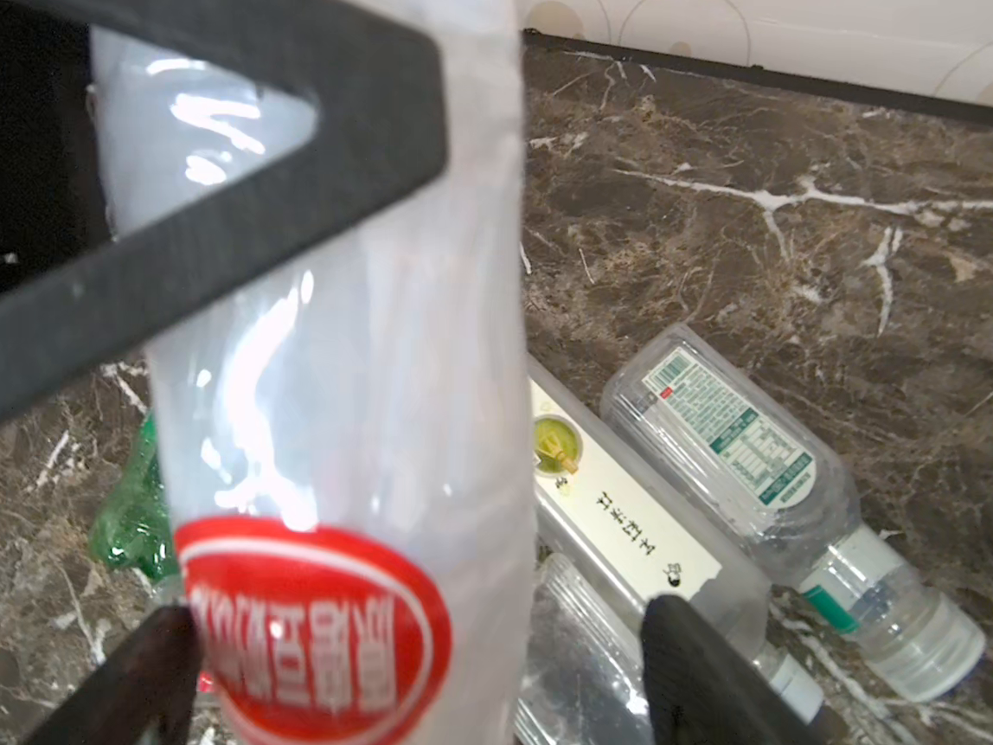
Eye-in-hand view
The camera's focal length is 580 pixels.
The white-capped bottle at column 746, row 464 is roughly 5 centimetres across.
